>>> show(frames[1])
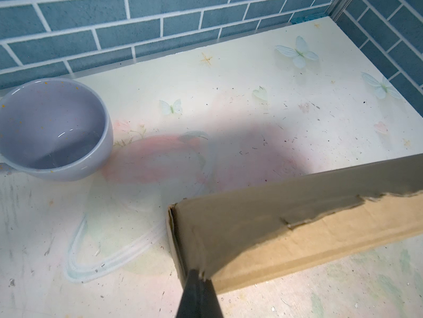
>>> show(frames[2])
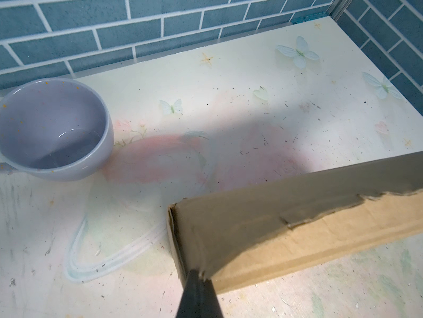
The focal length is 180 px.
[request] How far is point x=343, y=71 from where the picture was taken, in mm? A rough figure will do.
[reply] 511
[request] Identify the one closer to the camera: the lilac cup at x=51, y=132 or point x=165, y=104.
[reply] lilac cup at x=51, y=132
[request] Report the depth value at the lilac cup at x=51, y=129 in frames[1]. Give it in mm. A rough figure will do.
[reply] 244
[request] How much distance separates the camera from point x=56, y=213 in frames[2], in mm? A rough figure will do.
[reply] 223
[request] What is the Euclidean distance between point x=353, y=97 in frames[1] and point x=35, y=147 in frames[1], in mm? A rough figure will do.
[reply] 648
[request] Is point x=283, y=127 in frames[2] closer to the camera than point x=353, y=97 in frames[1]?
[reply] Yes
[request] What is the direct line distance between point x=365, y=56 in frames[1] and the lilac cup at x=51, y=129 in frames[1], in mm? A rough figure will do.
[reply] 771
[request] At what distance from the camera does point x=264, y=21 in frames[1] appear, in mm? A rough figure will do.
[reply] 528
